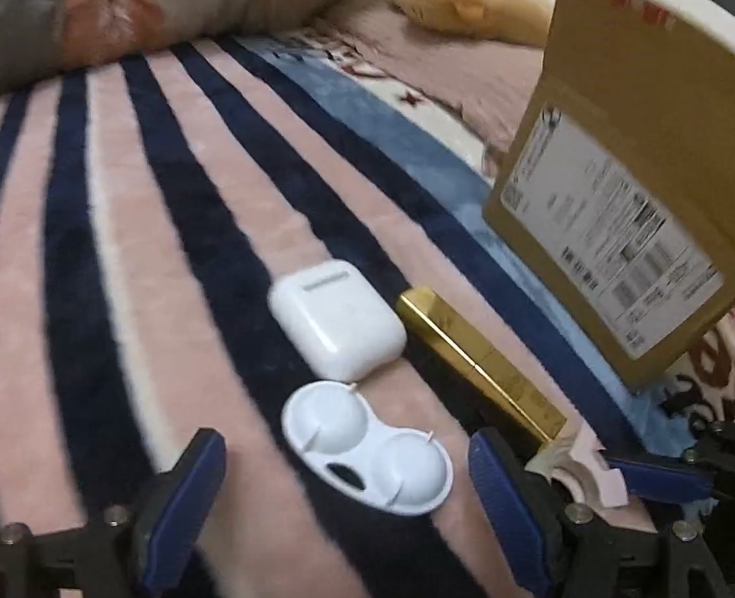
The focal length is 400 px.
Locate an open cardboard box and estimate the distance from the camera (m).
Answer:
[662,179], 0.141 m

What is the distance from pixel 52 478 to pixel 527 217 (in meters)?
0.264

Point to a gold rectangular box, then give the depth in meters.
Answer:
[481, 367], 0.154 meters

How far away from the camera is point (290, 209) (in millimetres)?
213

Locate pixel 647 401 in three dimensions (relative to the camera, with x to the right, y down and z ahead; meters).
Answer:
(0.168, 0.057, 0.190)

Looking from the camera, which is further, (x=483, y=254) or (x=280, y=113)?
(x=280, y=113)

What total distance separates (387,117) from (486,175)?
10.6 cm

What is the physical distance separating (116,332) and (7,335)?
55 mm

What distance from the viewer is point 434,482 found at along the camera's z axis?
0.391 ft

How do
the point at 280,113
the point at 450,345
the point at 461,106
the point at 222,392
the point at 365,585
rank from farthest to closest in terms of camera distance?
the point at 461,106, the point at 280,113, the point at 450,345, the point at 222,392, the point at 365,585

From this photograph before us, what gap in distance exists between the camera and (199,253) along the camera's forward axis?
175 mm

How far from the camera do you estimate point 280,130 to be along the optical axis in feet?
0.907

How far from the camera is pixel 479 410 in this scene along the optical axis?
0.517ft

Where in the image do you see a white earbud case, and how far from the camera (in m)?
(337,324), 0.150 m

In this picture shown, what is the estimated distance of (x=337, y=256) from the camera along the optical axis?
19.7 centimetres

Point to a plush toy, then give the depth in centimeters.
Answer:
[466,6], 34.5 centimeters

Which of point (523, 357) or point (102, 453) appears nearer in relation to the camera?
point (102, 453)

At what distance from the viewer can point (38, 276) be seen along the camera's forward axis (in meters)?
0.141

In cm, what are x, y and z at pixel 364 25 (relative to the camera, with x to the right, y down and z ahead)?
(0.0, -38.5, 46.7)

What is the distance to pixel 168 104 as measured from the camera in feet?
0.918

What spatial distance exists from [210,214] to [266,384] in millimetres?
103
